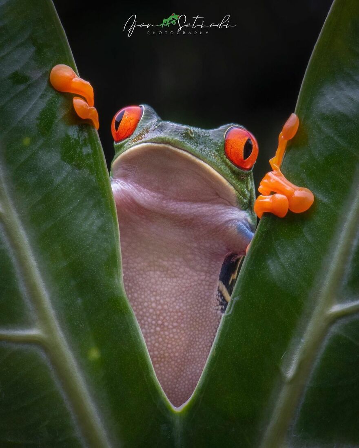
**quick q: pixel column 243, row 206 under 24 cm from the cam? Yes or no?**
Yes.

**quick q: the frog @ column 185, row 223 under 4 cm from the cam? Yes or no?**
No.

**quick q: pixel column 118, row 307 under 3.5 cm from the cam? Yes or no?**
No.

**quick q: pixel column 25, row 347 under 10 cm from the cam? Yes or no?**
Yes.

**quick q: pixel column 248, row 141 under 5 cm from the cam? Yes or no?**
No.

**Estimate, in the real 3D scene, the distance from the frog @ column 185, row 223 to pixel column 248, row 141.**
It comes to 0.6 in.

